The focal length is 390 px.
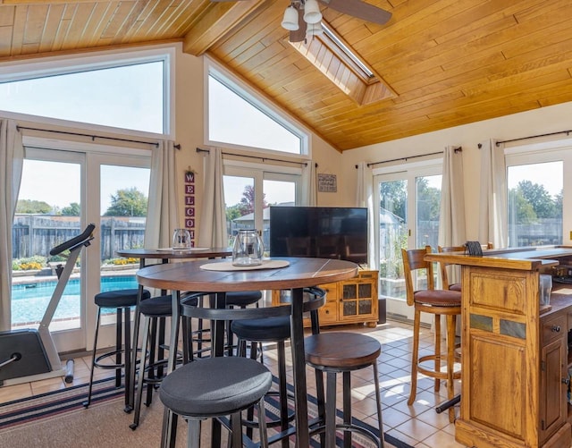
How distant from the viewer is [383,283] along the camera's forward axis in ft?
17.5

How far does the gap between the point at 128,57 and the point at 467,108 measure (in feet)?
11.5

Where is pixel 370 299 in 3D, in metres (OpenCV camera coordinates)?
(1.02, 0.91, 4.69)

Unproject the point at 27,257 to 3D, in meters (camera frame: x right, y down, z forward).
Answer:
(-2.37, 0.31, 3.54)

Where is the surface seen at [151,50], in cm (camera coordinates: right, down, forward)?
(-142, -183, 408)

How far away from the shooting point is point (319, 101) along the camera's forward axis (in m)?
4.64

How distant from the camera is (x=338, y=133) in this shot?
5.20m

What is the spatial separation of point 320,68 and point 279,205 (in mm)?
1775

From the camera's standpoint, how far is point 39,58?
11.4 feet

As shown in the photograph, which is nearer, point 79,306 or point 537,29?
point 537,29

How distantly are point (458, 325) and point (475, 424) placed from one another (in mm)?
2094

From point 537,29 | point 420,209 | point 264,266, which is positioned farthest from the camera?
point 420,209

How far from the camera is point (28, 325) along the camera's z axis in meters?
3.56

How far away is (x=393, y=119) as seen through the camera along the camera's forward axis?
4.51 meters

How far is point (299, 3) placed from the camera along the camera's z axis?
243cm

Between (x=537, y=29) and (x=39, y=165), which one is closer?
(x=537, y=29)

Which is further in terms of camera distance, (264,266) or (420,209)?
(420,209)

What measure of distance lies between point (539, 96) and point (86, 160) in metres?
4.30

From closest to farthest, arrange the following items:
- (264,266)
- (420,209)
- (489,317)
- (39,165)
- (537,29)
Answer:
(264,266)
(489,317)
(537,29)
(39,165)
(420,209)

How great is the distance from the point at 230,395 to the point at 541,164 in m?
3.88

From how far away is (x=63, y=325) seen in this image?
3.74 m

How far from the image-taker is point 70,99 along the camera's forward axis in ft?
12.1

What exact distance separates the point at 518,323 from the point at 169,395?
5.69 ft
